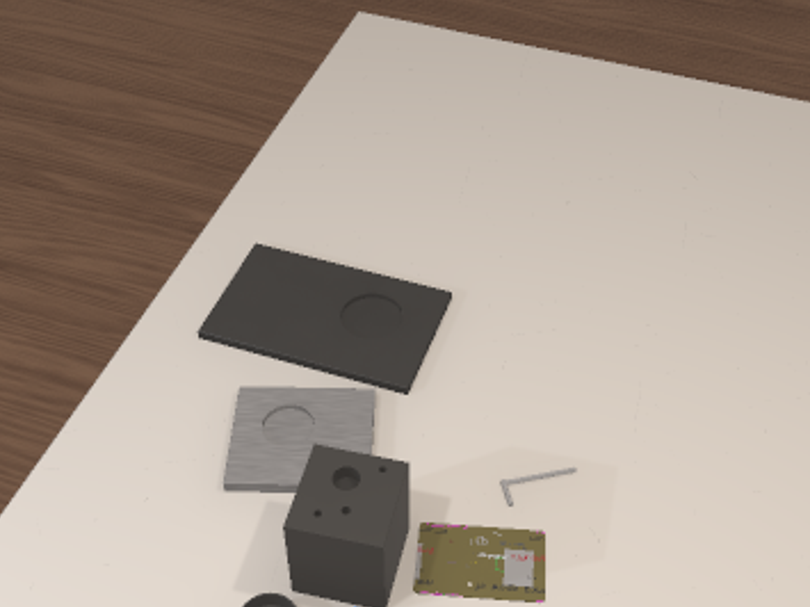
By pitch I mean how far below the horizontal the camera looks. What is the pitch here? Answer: 46 degrees
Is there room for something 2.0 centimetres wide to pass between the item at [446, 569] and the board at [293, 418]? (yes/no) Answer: yes
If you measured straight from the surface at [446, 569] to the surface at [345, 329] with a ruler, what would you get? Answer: 22.0 centimetres
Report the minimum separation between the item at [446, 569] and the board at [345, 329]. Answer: 11.3 centimetres
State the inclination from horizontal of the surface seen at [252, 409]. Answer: 1 degree
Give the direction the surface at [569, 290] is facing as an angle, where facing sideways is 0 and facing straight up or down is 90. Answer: 90 degrees
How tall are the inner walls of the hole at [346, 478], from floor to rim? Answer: 1.1 centimetres
